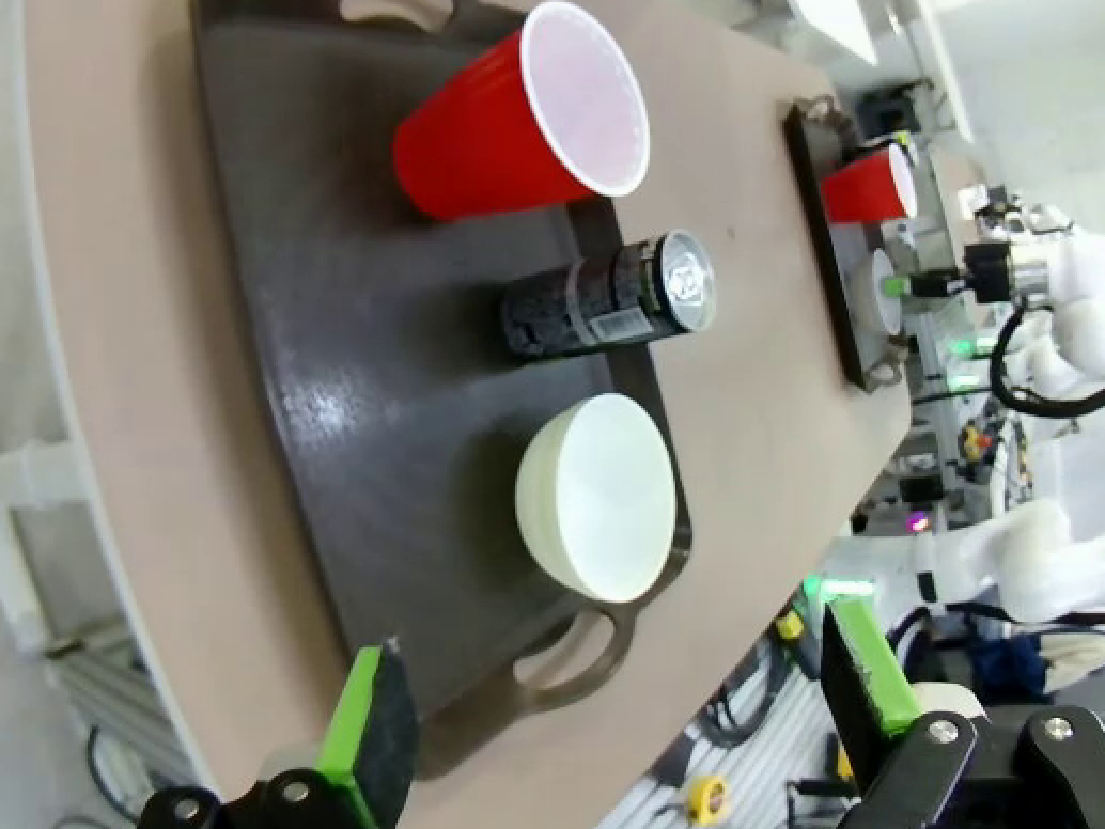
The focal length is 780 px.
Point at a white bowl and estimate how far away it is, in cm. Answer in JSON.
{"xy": [593, 481], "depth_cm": 39.8}
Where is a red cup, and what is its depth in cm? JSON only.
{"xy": [541, 127], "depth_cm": 32.3}
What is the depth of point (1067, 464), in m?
2.32
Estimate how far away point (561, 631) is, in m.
0.43
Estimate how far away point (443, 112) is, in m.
0.36
